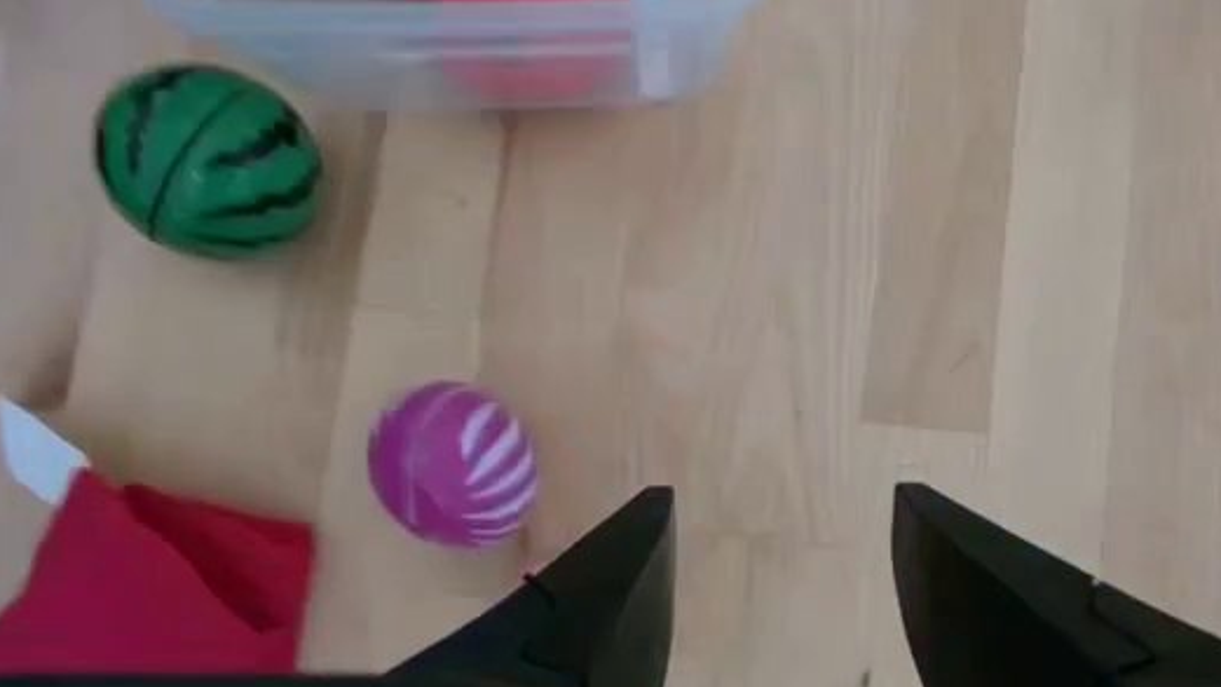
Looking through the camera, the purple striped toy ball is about 22.3 centimetres away.
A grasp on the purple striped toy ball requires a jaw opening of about 5.3 centimetres.
